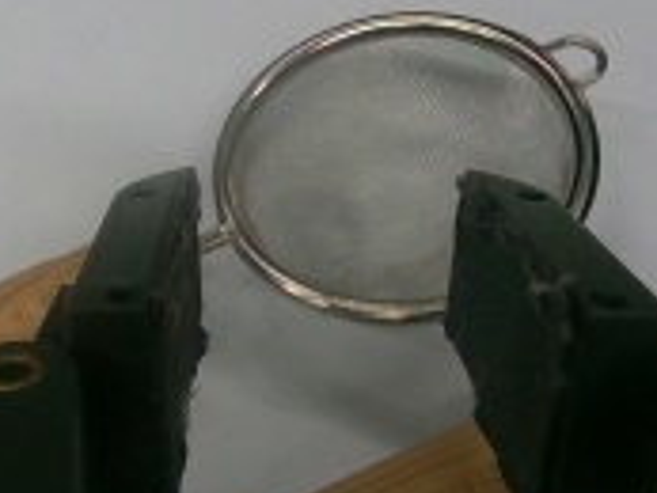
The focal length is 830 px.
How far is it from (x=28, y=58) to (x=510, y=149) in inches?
4.60

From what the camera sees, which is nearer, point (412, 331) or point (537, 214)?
point (537, 214)

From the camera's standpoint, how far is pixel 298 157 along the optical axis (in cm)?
18.3

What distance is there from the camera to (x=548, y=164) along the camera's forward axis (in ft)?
0.585

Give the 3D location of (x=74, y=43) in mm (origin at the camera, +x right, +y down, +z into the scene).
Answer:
(-64, -51, 198)

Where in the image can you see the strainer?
(400, 153)

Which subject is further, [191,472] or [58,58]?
[58,58]

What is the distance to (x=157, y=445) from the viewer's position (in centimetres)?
7.6

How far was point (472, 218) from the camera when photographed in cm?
10.2

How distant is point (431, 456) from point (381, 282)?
4.3 cm

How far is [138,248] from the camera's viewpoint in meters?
0.085

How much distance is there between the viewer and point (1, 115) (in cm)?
18.8

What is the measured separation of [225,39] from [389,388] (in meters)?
0.094

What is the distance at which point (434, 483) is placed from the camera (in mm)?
134

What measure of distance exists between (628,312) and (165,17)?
0.157m

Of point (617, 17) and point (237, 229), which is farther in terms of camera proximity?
point (617, 17)

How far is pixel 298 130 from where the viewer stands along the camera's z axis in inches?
7.27

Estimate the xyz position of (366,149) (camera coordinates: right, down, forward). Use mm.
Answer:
(8, -22, 186)
